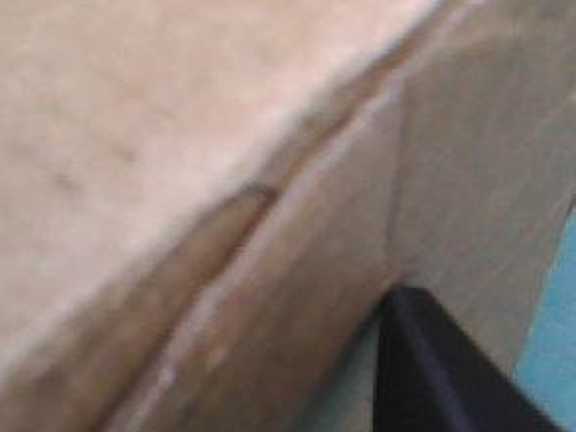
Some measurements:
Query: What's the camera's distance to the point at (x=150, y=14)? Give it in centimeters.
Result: 8.2 cm
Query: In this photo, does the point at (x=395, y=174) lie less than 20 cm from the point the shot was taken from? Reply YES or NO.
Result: YES
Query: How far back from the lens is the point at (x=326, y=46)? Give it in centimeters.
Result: 8.1 cm
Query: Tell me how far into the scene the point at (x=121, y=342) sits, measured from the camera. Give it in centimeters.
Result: 7.2 cm
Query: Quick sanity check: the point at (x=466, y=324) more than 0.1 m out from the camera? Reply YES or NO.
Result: YES
